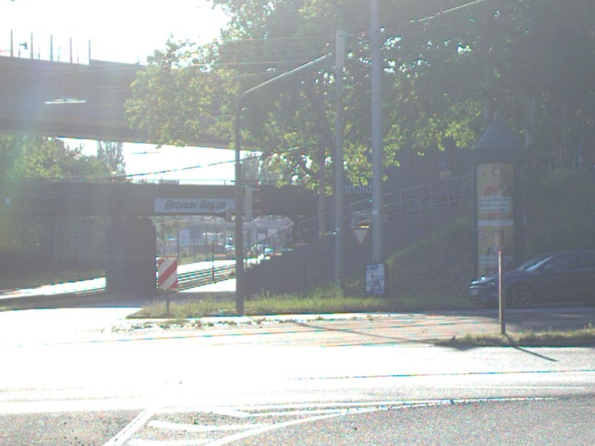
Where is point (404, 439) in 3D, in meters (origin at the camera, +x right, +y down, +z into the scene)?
(0.83, 1.67, 17.73)

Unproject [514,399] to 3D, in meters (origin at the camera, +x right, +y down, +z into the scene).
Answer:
(2.06, 1.67, 21.55)

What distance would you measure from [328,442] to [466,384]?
266 inches

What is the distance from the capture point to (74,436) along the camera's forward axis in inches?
705

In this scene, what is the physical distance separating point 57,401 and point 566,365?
7623mm

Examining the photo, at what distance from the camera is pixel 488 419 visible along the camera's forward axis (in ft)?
63.1

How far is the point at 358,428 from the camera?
18.6 meters

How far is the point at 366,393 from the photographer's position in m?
22.6

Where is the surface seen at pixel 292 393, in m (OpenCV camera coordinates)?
(-0.05, 1.69, 22.70)

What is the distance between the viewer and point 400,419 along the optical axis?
760 inches

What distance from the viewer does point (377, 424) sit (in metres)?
19.0

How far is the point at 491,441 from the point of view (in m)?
17.4

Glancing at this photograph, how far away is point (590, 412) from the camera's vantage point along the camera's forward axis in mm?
19863

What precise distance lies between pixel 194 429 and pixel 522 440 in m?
2.76

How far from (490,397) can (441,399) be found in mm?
675

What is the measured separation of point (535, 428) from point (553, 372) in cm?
725

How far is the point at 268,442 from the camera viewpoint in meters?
17.3
